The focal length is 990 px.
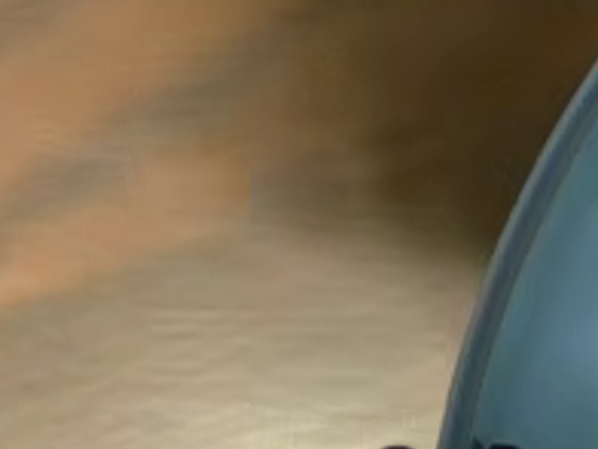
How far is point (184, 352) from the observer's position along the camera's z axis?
0.15 meters

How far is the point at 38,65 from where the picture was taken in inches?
5.88

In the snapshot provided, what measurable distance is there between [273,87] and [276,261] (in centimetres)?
2.5

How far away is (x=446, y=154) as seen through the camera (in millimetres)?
140

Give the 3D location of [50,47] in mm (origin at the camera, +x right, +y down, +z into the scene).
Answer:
(-35, -26, 149)

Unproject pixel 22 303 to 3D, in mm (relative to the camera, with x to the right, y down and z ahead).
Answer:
(-40, 12, 155)

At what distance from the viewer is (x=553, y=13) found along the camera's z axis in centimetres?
13.4

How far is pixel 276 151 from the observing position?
145 mm

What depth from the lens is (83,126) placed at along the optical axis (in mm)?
149

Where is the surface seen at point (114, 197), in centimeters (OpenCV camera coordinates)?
(-2.6, -0.4, 15.0)

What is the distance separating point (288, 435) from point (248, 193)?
0.119ft

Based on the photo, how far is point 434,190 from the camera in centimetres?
14.1

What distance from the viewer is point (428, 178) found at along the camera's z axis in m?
0.14

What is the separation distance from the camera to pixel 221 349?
0.15 meters

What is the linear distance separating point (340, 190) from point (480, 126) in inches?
0.87
